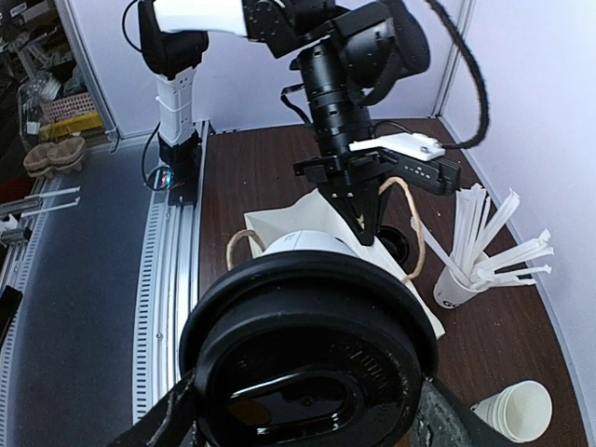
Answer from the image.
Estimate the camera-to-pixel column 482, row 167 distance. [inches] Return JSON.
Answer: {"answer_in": 30}
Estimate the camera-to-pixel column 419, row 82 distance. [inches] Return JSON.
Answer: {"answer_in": 34}
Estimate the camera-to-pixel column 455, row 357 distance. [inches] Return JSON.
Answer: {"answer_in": 19}
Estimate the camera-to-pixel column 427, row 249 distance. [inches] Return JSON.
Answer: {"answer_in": 24}
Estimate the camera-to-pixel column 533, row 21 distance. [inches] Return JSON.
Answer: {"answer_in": 18}
